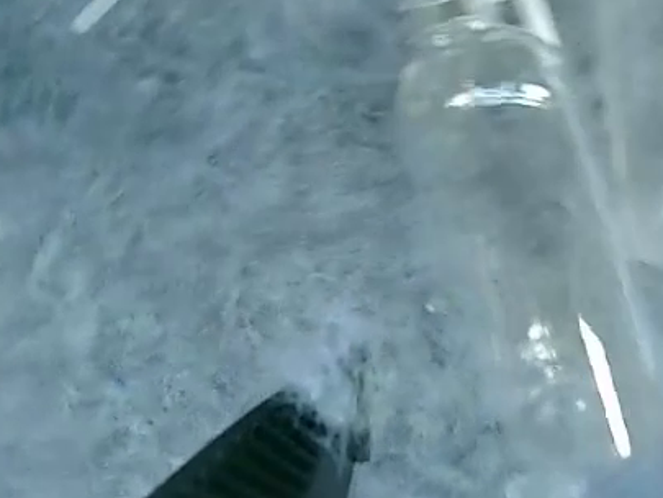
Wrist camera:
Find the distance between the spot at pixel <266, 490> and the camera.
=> 10.0 cm
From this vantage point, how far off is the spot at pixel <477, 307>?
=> 18.6 cm
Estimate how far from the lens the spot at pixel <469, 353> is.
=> 18.9 cm
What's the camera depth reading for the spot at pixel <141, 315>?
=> 18.4 cm
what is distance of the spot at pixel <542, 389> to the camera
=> 19.2 cm
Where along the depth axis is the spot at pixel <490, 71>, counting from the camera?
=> 17.2 cm
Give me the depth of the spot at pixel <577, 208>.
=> 18.0 cm
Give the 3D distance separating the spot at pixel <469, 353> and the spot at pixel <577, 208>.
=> 4.6 cm
